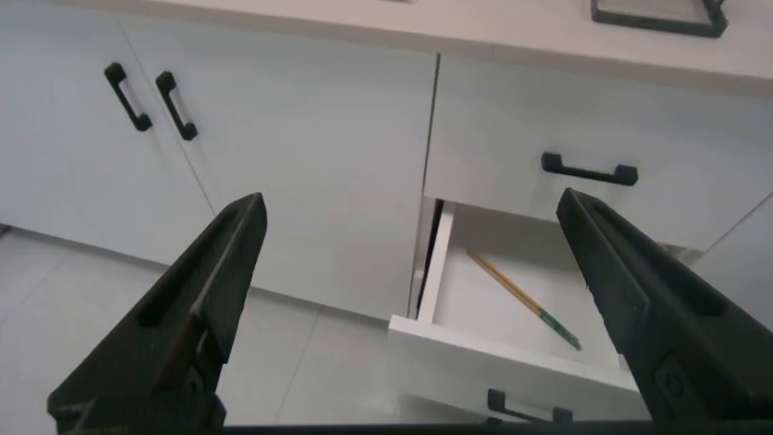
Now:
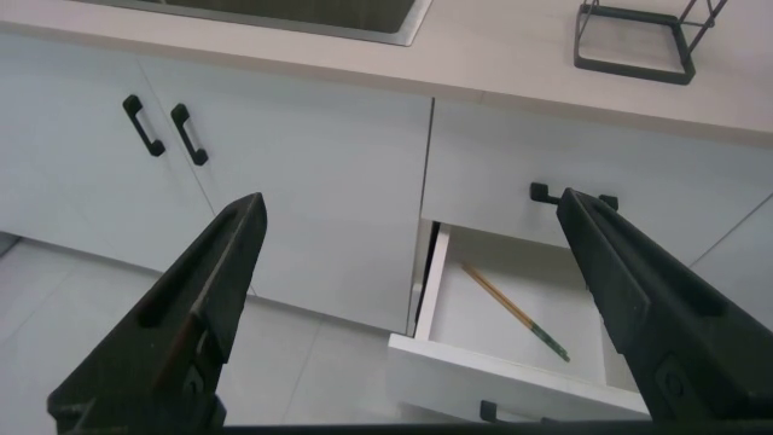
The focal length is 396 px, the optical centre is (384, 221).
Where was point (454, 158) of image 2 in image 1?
[460, 126]
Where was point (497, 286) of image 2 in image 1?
[503, 272]
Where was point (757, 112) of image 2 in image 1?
out of view
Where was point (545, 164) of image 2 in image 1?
[557, 129]
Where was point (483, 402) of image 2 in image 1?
[491, 392]
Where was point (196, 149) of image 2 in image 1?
[184, 122]
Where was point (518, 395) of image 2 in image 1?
[529, 383]
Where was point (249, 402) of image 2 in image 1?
[244, 397]
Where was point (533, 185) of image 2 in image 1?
[545, 155]
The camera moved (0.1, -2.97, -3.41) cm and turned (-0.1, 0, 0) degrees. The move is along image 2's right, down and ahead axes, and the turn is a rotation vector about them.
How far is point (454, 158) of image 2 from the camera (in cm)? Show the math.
In image 1: (460, 126)
Lens distortion: small
Corrected for the turn = (460, 126) rotated by (0.1, 0, 0) degrees = (460, 125)
Parallax in y = 125 - 158 = -33 px
Pixels from centre = 125 - 221 = -96 px
Depth = (focal length * move down - pixels from centre * move ahead) / parallax = (396 * (-2.97) - (-96) * (-3.41)) / (-33) = (-1176.12 - 327.36) / (-33) = -1503.48 / (-33) = 45.6 cm
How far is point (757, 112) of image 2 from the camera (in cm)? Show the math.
In image 1: out of view, so can't triangulate
Estimated depth: about 34.9 cm
